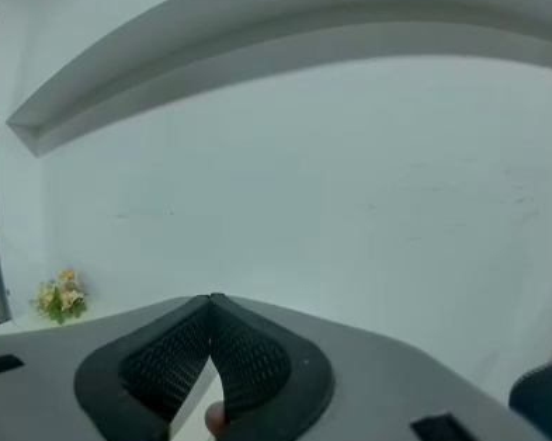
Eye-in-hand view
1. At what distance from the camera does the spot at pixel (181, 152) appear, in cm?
44.2 centimeters
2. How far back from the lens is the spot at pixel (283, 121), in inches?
16.3 inches
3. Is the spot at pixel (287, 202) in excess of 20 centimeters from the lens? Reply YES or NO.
YES
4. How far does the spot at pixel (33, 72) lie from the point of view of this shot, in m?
0.289 meters
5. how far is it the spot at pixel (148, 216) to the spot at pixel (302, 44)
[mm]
556 millimeters
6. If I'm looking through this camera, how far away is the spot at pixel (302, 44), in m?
0.386 meters
